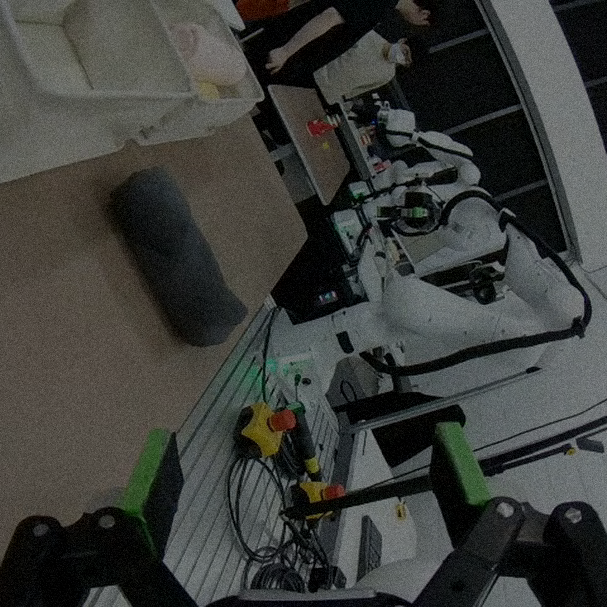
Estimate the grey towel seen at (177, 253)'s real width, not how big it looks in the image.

81 millimetres

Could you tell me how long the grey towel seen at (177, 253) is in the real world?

211 millimetres

